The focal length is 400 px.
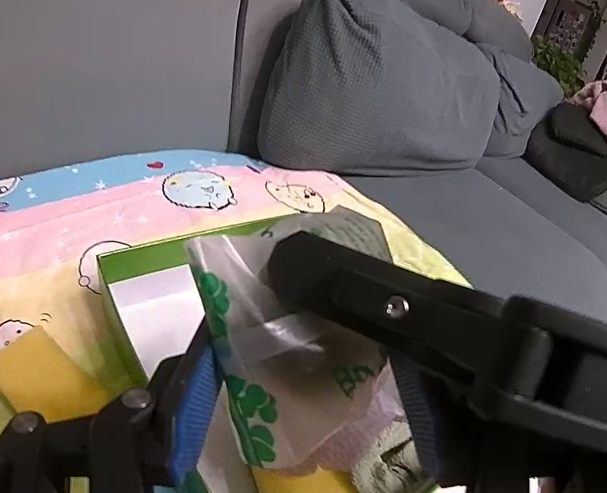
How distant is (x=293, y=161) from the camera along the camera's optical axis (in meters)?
0.625

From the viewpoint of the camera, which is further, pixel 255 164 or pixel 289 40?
pixel 255 164

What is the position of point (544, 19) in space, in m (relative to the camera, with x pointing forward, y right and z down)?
(3.272, 2.684, -2.489)

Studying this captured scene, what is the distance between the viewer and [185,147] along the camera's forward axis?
62.5 cm

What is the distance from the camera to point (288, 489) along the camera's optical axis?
224mm

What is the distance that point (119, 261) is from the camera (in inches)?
11.31

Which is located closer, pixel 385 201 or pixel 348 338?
pixel 348 338

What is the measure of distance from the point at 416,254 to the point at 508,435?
46.9 centimetres

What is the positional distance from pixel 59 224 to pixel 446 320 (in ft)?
1.480

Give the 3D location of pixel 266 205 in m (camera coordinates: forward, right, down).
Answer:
(0.531, -0.051, -0.056)

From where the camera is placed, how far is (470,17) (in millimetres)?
907

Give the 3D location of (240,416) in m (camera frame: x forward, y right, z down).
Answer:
(0.104, -0.018, 0.048)

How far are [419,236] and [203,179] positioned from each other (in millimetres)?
335

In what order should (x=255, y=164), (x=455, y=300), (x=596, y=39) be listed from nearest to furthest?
(x=455, y=300) → (x=255, y=164) → (x=596, y=39)

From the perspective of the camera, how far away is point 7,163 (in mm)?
431

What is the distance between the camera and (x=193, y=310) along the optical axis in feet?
1.138

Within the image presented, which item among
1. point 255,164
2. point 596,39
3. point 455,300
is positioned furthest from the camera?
point 596,39

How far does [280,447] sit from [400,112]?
2.021 ft

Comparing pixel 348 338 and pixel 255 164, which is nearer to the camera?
pixel 348 338

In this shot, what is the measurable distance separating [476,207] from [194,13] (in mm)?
648

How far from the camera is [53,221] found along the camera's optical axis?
39.6 centimetres

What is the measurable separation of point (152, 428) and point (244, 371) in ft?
0.114

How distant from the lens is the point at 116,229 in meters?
0.414
